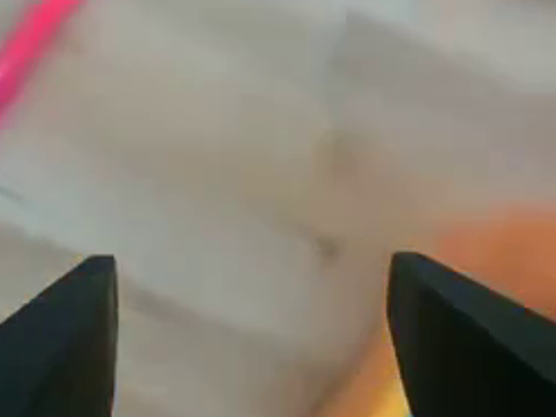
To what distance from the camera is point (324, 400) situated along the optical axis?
0.300m

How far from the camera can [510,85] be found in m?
0.292

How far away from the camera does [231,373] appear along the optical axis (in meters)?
0.298

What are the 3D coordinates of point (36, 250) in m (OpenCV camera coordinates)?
(-0.099, 0.017, 0.290)

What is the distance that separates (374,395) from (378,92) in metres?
0.117

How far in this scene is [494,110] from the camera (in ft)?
0.960

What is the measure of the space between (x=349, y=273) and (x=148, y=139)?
9.6 centimetres

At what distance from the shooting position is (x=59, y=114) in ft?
0.937

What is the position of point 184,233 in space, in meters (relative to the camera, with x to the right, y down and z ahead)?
(-0.038, 0.010, 0.292)

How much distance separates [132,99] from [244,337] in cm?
10.6

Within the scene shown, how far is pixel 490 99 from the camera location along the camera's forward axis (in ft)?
0.958

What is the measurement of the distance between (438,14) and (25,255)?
0.191m

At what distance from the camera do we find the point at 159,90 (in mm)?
287

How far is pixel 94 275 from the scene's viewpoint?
9.8 centimetres

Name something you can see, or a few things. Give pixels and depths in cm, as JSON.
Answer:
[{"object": "orange bin", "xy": [534, 257], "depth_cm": 29.8}]
